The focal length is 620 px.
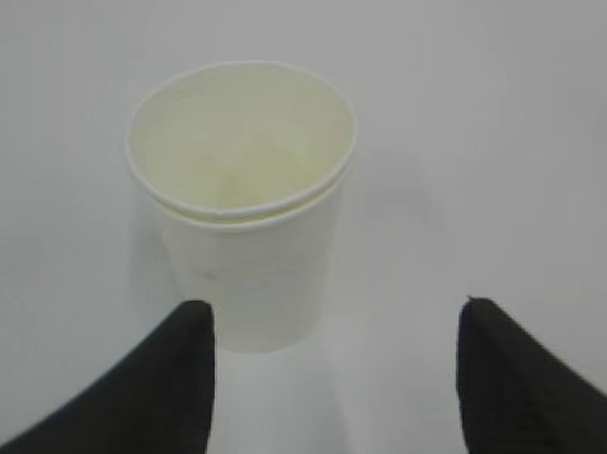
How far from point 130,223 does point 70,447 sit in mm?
207

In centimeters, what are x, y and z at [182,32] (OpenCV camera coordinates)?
(-7.6, -12.2, 38.6)

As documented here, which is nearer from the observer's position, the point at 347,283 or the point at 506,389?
the point at 506,389

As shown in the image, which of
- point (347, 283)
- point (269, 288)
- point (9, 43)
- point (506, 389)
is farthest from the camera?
point (9, 43)

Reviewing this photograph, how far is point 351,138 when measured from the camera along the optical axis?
0.606 feet

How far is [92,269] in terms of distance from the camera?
0.846 ft

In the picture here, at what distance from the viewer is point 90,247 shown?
266mm

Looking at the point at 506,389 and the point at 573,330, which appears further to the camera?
the point at 573,330

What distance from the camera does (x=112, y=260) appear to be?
0.855 feet

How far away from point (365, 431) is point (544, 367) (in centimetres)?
12.8

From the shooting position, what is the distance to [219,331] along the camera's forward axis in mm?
223

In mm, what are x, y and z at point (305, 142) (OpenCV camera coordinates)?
(1, -30, 221)

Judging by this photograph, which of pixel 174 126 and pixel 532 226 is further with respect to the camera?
pixel 532 226

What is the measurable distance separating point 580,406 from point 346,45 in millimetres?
324

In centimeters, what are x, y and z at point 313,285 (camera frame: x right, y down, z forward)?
(0.3, 2.0, 21.6)

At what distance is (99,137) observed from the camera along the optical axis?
316 mm

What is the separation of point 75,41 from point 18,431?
24.7cm

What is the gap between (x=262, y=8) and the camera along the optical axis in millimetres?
408

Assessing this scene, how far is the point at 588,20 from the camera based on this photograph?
1.296 ft

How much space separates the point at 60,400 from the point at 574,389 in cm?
18.3

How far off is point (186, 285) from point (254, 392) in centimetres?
4.4

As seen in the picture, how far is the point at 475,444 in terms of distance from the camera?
0.110 meters

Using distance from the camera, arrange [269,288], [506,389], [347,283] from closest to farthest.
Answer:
[506,389]
[269,288]
[347,283]
